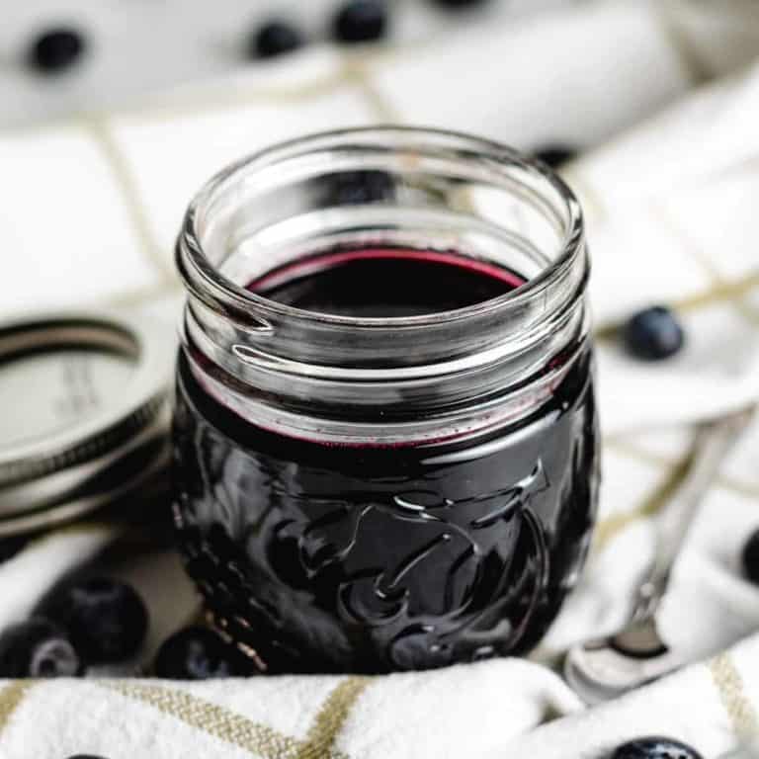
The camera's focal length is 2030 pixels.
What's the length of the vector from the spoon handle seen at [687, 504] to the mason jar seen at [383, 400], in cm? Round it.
Just about 11 centimetres.

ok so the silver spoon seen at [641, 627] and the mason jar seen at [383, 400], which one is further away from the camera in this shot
The silver spoon sits farther back.

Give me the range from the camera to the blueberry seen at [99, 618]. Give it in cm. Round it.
That's 37 centimetres.

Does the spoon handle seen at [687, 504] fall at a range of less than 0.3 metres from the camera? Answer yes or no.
No.

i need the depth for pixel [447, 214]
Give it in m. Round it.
It's 0.37 metres away.

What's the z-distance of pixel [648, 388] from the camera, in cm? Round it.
Depth: 44 centimetres.

